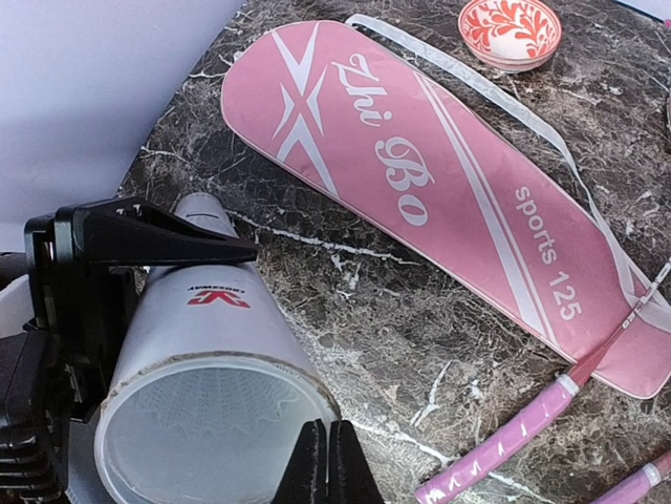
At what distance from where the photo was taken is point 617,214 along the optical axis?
0.876 feet

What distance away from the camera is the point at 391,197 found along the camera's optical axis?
35.4 cm

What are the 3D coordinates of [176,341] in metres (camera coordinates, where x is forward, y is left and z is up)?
(0.084, 0.038, -0.022)

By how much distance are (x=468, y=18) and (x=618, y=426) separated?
0.445 meters

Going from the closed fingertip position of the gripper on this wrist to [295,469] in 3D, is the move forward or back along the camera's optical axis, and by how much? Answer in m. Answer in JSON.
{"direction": "back", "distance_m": 0.026}

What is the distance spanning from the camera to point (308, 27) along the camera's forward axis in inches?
17.82

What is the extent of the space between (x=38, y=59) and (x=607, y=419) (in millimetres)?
858

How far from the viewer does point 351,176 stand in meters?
0.381

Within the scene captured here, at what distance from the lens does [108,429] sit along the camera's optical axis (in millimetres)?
78

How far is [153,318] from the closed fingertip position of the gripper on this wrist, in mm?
63

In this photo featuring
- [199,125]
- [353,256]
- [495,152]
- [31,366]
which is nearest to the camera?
[31,366]

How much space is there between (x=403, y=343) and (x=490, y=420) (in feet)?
0.366

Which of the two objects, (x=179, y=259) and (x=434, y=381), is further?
(x=434, y=381)

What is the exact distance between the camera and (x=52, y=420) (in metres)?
0.077

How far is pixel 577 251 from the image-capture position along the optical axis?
270mm

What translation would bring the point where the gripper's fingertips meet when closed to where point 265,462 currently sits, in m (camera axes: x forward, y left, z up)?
(0.008, 0.020, -0.016)

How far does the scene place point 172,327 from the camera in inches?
3.58

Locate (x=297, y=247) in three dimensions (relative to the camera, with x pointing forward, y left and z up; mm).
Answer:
(398, 32, 6)

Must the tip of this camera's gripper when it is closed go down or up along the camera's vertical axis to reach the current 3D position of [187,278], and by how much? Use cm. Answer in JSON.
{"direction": "up", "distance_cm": 4.2}

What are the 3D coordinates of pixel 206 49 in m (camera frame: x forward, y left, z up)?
(0.615, 0.240, 0.406)

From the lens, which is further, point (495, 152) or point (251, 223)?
point (251, 223)

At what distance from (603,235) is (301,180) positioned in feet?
1.081

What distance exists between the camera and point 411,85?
14.63 inches

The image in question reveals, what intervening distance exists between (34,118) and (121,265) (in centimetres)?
54.5

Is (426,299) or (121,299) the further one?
(426,299)

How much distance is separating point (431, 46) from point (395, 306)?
1.016 feet

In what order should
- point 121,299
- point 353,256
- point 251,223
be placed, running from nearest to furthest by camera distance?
point 121,299 → point 353,256 → point 251,223
